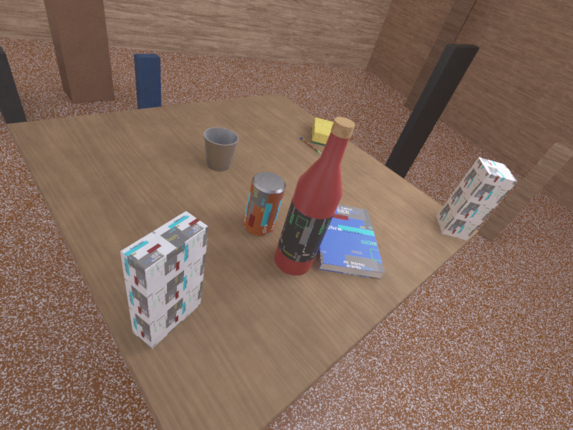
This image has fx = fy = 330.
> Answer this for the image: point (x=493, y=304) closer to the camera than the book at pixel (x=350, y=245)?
no
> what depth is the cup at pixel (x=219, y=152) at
75.8 cm
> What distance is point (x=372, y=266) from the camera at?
65.5 cm
